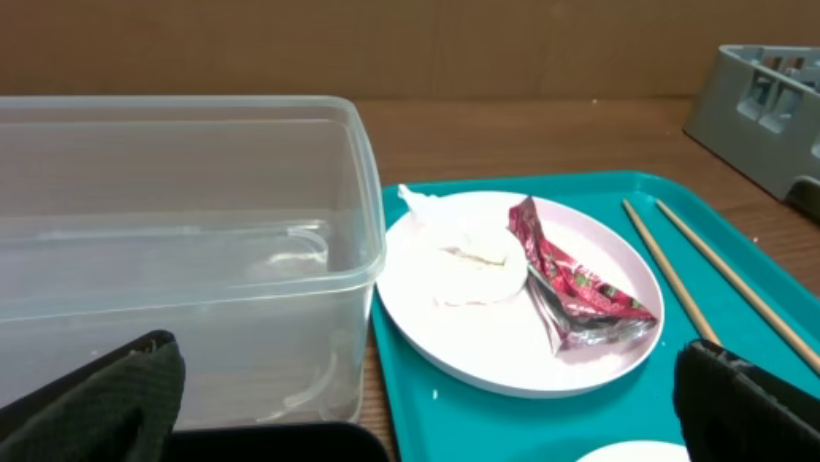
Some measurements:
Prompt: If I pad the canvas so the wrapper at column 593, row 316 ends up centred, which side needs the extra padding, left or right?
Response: right

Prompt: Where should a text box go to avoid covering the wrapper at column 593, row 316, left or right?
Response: left

